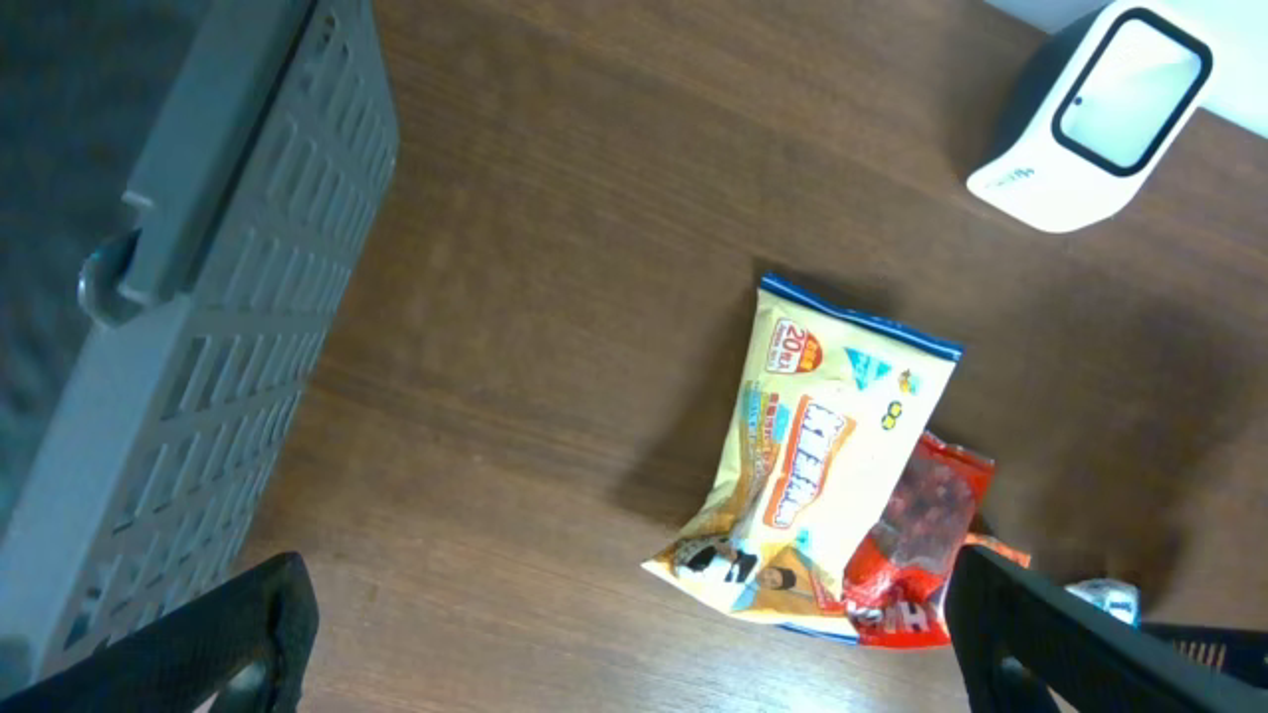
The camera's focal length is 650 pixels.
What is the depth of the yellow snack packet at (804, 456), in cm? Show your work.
Actual size ~ 20.9 cm
Edge pixels: (743, 617), (858, 314)
Size in the image = sqrt((858 - 743)**2 + (617 - 314)**2) = 324 px
Depth = focal length * actual size / size in the image = 650 * 20.9 / 324 = 41.9 cm
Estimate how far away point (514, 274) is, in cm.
42.2
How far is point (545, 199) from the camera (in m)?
0.425
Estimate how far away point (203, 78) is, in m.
0.133
